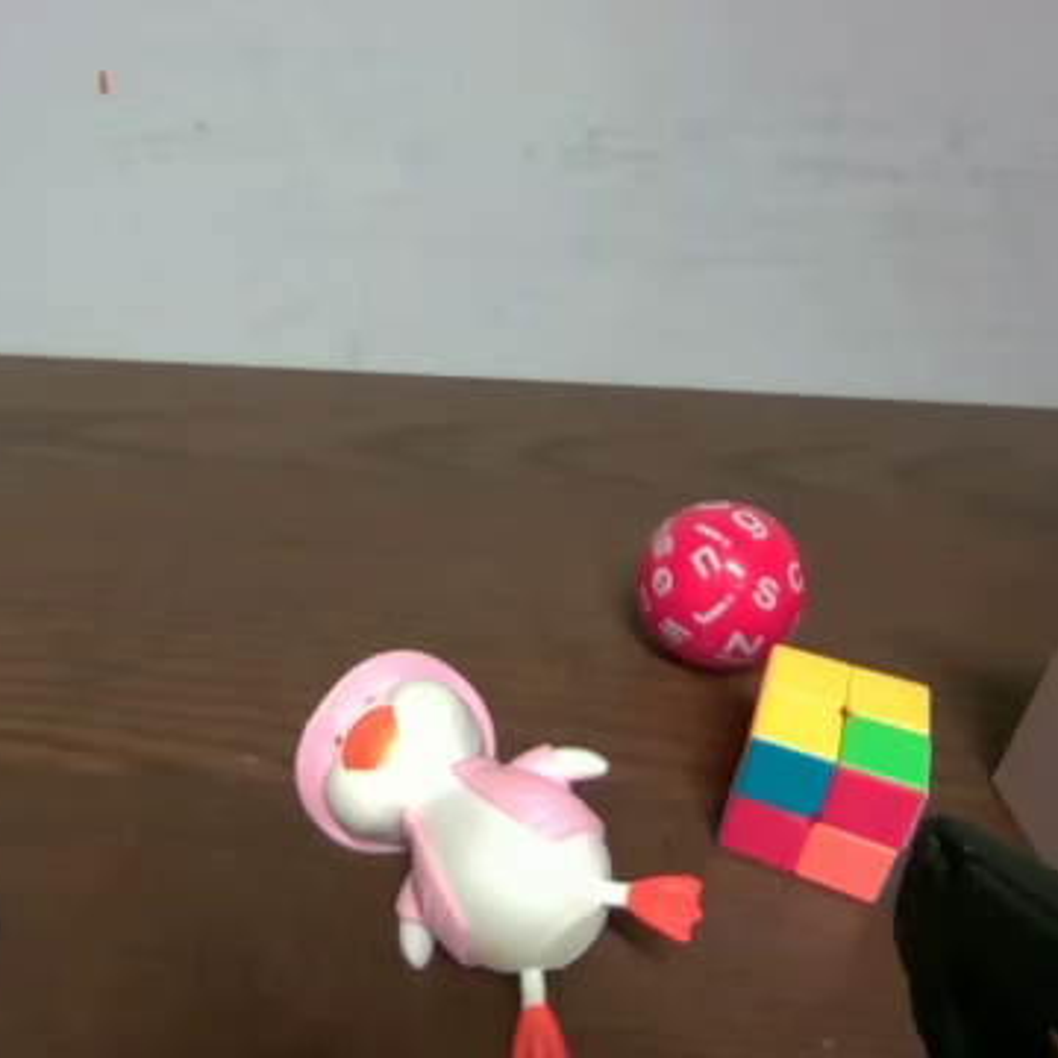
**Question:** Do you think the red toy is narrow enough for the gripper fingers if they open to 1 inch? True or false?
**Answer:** false

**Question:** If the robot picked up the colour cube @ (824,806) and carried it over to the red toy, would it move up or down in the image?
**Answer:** up

